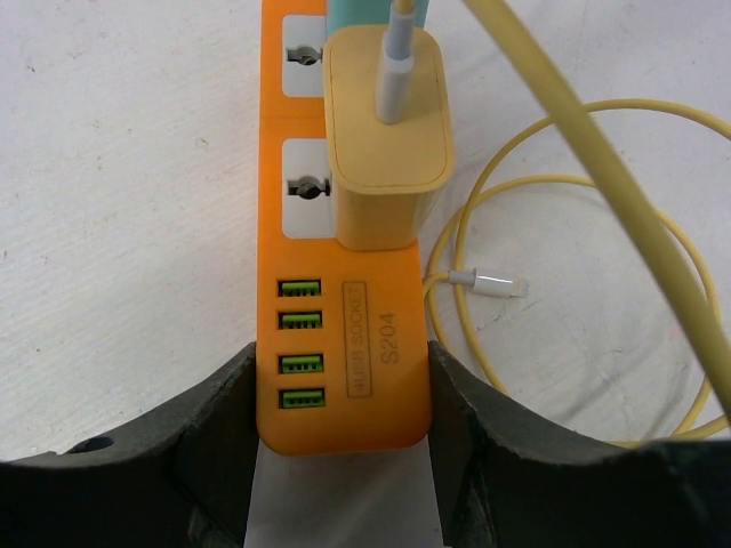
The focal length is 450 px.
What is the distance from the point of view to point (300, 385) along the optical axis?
0.12m

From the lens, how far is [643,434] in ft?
0.51

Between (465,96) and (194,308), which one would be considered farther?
(465,96)

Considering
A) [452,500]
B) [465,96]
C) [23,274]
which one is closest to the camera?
[452,500]

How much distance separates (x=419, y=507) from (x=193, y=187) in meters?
0.14

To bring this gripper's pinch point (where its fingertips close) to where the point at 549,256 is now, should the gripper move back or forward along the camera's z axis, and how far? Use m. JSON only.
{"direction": "forward", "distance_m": 0.024}

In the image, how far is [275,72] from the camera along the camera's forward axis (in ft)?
0.48

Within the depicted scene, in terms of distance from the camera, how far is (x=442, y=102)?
0.10 meters

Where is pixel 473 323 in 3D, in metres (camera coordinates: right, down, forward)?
(0.037, 0.017, 0.162)

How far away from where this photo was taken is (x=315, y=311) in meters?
0.13

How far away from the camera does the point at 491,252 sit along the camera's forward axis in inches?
6.71

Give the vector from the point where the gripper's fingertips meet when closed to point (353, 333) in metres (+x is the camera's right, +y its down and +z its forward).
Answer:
(0.003, -0.009, -0.023)

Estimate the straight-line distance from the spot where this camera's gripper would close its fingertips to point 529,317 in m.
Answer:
0.07

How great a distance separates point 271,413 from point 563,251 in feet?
0.41

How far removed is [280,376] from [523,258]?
0.338 ft

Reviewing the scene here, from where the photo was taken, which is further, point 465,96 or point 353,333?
point 465,96

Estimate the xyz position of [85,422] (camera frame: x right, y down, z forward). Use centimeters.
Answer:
(-9.3, 4.7, 14.2)

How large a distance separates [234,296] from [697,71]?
0.754 ft

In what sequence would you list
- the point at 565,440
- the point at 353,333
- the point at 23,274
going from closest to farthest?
the point at 565,440 → the point at 353,333 → the point at 23,274

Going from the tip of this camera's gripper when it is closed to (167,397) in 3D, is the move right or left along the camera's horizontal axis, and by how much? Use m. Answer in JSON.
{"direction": "left", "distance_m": 0.060}

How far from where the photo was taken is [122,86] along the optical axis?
0.579 ft

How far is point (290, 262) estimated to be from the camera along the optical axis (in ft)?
0.42

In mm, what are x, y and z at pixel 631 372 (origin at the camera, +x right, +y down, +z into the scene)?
(95, 35, 162)

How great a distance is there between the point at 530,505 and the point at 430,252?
11.9 centimetres

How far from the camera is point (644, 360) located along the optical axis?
0.16 m

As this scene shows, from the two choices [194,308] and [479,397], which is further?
[194,308]
